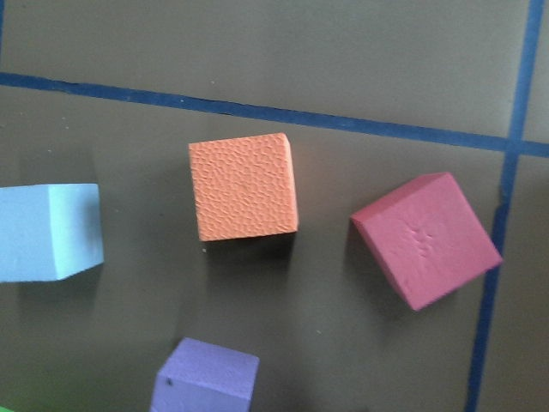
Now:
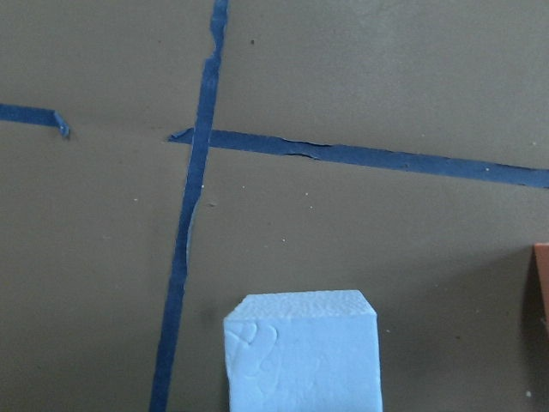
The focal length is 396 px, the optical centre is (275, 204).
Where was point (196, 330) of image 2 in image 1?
hidden
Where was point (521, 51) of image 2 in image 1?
[280, 29]
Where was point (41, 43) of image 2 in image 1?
out of view
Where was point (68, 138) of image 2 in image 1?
out of view
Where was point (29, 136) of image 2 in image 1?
out of view
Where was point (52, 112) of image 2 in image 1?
out of view
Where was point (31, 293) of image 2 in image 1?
out of view
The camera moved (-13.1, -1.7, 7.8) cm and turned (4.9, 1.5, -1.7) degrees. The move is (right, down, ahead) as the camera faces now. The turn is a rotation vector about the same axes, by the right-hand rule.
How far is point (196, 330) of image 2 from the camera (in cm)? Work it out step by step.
In image 1: hidden, so can't triangulate
Depth by eye ≈ 21.5 cm
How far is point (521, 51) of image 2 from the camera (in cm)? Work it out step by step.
In image 1: (280, 29)
Lens distortion: small
Corrected for the turn = (280, 29) rotated by (-4.9, -1.5, 1.7) degrees = (274, 68)
Parallax in x = 274 - 521 = -247 px
Pixels from centre = 274 - 275 = -1 px
Depth = (focal length · move right - pixels from centre · move ahead) / parallax = (396 · (-13.1) - (-1) · 7.8) / (-247) = (-5187.6 - (-7.8)) / (-247) = -5179.8 / (-247) = 21.0 cm
